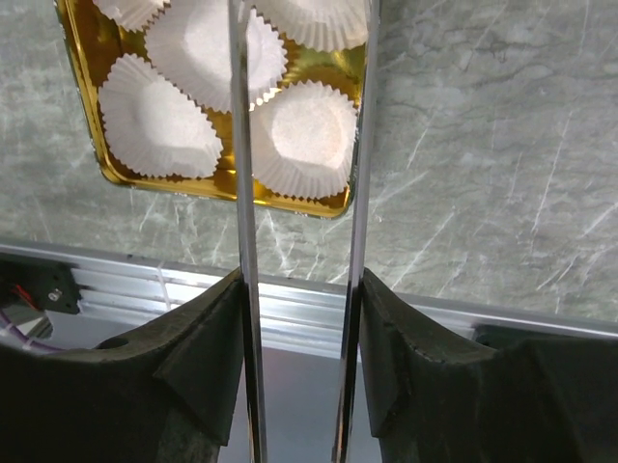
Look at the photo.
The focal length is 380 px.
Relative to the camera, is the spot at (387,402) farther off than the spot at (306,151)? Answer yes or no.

No

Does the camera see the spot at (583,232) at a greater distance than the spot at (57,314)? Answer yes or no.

No

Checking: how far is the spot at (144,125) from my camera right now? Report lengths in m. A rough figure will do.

0.27 meters

